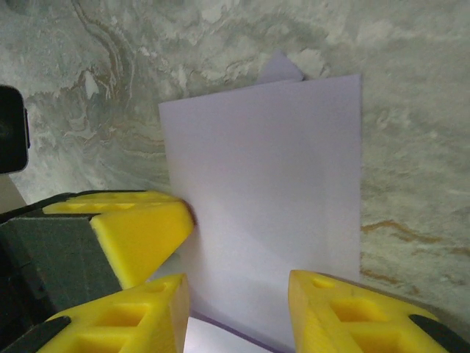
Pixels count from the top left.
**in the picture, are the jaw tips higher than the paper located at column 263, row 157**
no

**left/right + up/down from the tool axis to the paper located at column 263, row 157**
9mm to the right, then 34mm up

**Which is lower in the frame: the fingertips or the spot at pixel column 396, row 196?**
the fingertips

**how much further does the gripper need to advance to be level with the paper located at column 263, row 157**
27mm

